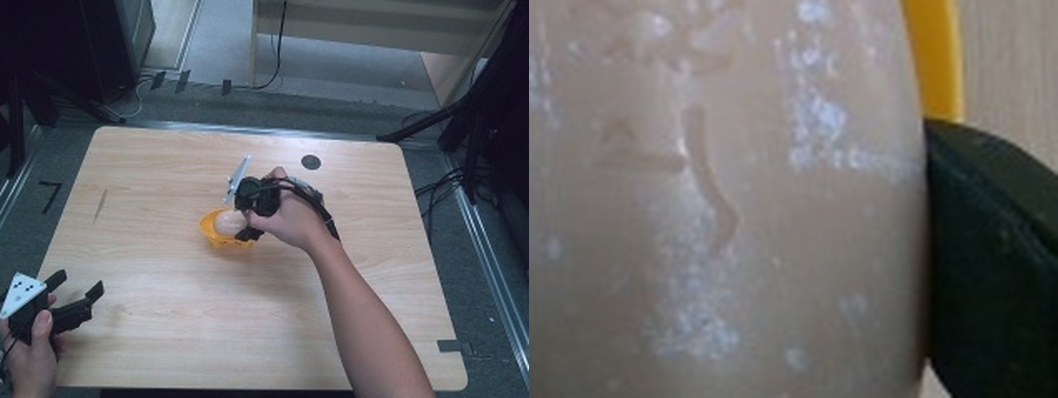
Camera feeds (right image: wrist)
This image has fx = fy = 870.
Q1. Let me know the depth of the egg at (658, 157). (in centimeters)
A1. ~7.5 cm

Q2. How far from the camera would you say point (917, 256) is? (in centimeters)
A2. ~9.2 cm

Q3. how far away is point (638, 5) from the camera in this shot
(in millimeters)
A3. ~75 mm

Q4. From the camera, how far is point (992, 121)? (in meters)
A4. ~0.183 m

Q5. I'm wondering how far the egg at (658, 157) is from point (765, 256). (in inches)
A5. ~0.5 in

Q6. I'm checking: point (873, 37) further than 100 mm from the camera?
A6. no

